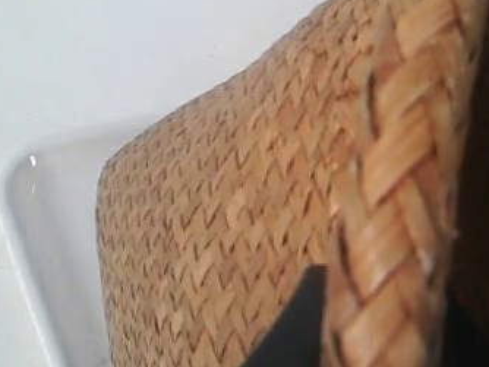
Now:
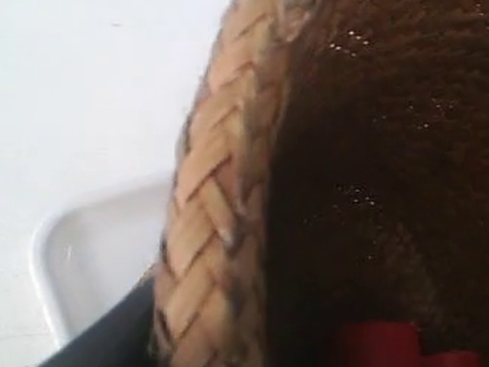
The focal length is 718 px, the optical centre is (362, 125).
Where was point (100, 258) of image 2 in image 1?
[62, 198]
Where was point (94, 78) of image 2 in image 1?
[60, 24]
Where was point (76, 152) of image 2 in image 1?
[41, 96]
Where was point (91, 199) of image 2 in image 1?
[55, 142]
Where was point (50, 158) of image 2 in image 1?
[15, 100]
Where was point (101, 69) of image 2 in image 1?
[67, 16]
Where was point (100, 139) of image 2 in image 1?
[64, 84]
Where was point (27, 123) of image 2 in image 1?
out of view
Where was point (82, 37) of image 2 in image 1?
out of view
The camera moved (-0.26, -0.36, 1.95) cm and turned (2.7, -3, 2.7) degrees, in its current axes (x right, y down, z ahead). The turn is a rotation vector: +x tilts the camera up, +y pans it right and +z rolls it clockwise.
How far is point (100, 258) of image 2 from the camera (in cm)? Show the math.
In image 1: (62, 198)
Lens distortion: small
Without the rotation = (62, 198) rotated by (-2.7, 3, -2.7) degrees = (108, 244)
Disparity in y = 244 - 258 = -14 px
Pixels from centre = 244 - 125 = 119 px
Depth = (focal length × move down - pixels from centre × move ahead) / disparity = (718 × (-0.36) - 119 × 1.95) / (-14) = (-258.48 - 232.05) / (-14) = -490.53 / (-14) = 35.0 cm
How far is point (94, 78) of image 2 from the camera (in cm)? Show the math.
In image 1: (60, 24)
Lens distortion: small
Without the rotation = (60, 24) rotated by (-2.7, 3, -2.7) degrees = (101, 73)
Disparity in x = 101 - 94 = 7 px, too small to triangulate
Depth by eye ≈ 41.2 cm
